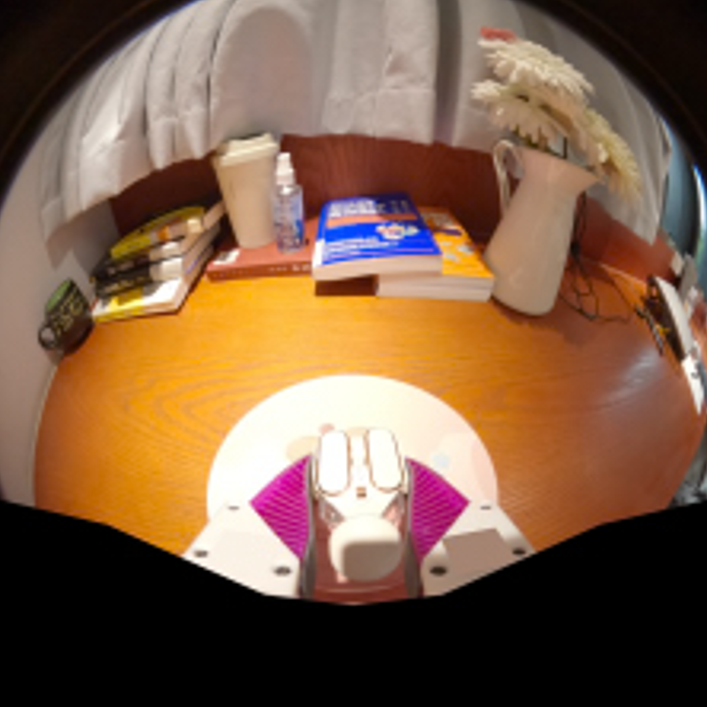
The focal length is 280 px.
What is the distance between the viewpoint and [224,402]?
23.5cm

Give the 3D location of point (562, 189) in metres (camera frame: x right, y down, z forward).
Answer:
(0.232, -0.182, 0.196)

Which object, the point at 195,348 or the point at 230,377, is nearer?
the point at 230,377

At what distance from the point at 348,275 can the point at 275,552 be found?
0.275 meters

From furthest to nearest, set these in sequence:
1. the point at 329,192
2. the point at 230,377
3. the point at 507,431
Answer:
the point at 329,192, the point at 230,377, the point at 507,431

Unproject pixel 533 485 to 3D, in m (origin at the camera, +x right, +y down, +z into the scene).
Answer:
(0.155, 0.114, 0.182)

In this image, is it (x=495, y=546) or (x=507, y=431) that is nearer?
(x=495, y=546)

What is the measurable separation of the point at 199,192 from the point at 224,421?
39.0cm

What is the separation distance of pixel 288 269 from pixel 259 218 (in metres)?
0.084

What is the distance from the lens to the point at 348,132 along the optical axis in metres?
0.311

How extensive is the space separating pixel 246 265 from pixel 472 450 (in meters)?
0.338

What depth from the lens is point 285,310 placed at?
1.028ft

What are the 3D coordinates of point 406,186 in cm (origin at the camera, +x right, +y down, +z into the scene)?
(8.8, -28.1, 40.3)

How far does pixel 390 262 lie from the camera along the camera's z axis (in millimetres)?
289

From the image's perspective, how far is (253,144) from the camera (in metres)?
0.246

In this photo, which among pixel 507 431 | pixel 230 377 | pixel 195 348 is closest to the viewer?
pixel 507 431

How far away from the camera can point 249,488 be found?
0.183 meters

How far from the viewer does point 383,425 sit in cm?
22.2

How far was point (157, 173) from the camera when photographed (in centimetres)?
30.7

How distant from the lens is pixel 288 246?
0.343 m

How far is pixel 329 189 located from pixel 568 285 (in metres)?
0.452

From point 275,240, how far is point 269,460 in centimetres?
30.0

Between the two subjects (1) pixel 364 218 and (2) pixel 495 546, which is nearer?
(2) pixel 495 546
